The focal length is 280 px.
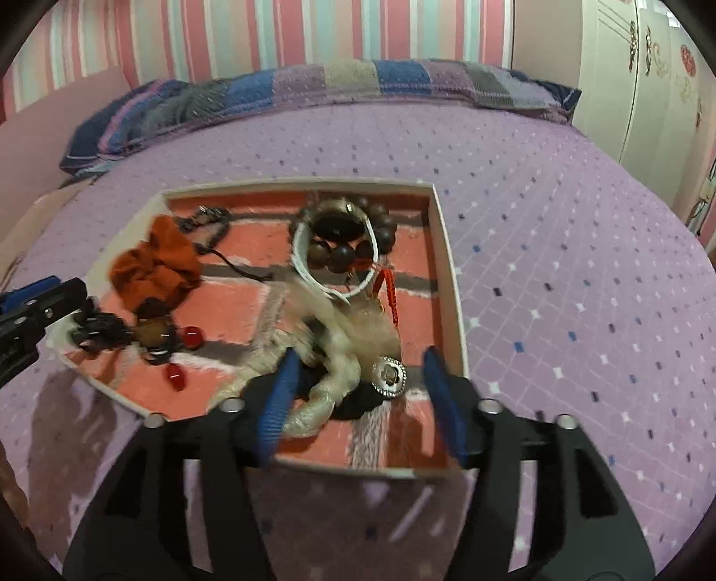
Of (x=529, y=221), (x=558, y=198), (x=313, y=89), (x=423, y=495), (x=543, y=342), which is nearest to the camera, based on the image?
(x=423, y=495)

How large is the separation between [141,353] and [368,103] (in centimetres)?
82.9

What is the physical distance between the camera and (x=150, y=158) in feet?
1.890

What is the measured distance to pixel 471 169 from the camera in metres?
0.349

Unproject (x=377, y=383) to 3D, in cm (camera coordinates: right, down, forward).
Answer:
(1.0, 5.3, 14.2)

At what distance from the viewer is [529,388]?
0.466 feet

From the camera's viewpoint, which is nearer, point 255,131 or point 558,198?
point 558,198

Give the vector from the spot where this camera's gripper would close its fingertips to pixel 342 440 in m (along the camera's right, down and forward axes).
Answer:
(-0.009, 0.048, 0.002)

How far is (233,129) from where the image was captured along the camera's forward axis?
61.5cm

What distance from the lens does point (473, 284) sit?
20.5cm

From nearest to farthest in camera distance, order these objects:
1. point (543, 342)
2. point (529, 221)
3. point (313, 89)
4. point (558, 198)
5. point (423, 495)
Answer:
point (423, 495) → point (543, 342) → point (529, 221) → point (558, 198) → point (313, 89)

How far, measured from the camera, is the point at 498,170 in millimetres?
351

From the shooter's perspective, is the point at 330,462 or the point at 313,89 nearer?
the point at 330,462

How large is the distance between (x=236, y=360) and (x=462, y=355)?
0.451 feet

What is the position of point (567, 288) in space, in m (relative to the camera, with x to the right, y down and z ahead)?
(0.186, 0.004, 0.194)

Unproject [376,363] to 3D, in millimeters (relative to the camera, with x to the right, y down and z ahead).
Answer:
(10, 43, 146)

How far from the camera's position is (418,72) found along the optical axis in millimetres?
684

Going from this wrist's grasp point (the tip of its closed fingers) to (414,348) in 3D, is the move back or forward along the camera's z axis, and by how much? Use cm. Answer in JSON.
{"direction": "forward", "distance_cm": 4.1}

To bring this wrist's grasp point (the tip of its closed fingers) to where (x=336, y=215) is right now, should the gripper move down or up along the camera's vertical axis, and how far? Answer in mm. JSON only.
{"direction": "up", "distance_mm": 86}

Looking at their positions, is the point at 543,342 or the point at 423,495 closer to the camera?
the point at 423,495

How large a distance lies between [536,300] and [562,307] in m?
0.026

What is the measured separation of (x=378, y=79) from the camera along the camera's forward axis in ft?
2.245

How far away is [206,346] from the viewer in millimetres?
172

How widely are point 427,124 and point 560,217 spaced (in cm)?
37.4

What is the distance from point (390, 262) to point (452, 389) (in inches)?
5.89

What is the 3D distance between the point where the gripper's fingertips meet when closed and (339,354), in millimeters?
12

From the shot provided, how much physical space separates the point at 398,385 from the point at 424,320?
0.056 metres
